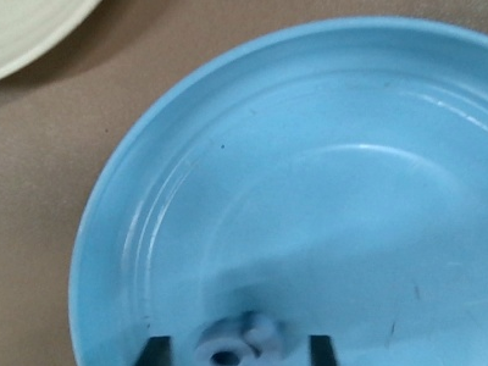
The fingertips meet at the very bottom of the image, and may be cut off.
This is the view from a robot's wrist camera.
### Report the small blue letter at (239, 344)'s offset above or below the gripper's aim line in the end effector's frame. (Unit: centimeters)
Up by 0.4 cm

